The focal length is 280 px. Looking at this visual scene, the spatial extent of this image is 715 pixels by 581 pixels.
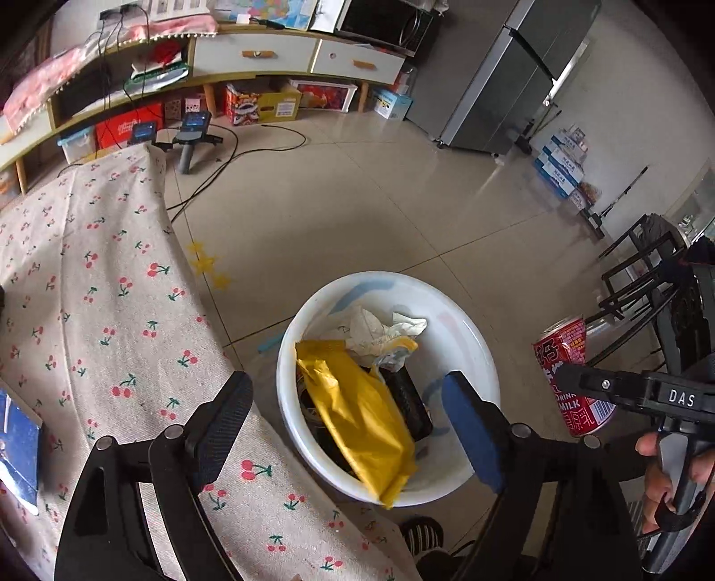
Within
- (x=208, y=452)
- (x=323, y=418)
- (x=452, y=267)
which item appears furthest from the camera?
(x=452, y=267)

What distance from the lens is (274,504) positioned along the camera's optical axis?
0.117 metres

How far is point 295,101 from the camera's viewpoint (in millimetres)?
867

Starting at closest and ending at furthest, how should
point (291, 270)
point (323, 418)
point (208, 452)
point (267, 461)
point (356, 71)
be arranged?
1. point (208, 452)
2. point (267, 461)
3. point (323, 418)
4. point (291, 270)
5. point (356, 71)

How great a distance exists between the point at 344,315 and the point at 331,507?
161mm

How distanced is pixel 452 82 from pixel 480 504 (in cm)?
162.8

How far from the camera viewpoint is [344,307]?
0.789 ft

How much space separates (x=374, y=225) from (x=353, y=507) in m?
0.664

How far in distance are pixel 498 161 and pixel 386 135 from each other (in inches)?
42.00

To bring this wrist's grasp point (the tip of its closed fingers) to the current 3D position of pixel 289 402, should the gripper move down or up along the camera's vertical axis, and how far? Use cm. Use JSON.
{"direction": "down", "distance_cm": 2.6}

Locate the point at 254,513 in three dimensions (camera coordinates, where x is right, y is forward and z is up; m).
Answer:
(-0.052, 0.110, -0.116)

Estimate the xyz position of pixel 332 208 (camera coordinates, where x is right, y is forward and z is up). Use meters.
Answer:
(-0.046, 0.717, 0.252)

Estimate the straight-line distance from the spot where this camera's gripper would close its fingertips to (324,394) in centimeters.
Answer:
5.1

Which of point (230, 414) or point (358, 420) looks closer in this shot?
point (230, 414)

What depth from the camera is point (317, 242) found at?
2.095 ft

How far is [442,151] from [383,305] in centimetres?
135.4

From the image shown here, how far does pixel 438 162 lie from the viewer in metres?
1.142

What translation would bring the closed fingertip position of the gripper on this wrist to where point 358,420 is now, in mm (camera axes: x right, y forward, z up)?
(6, 37, -43)

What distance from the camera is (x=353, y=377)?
188mm

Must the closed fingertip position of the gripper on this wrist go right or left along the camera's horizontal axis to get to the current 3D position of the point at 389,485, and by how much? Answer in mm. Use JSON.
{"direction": "right", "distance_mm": 25}

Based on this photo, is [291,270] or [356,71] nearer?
[291,270]

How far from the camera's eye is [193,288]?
0.172 metres

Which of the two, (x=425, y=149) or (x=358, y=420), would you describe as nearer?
(x=358, y=420)

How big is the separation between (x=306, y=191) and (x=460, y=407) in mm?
744

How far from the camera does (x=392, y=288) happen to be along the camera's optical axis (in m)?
0.244

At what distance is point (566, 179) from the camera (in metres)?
1.772

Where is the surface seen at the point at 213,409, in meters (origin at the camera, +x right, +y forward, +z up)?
(-0.044, 0.077, -0.035)
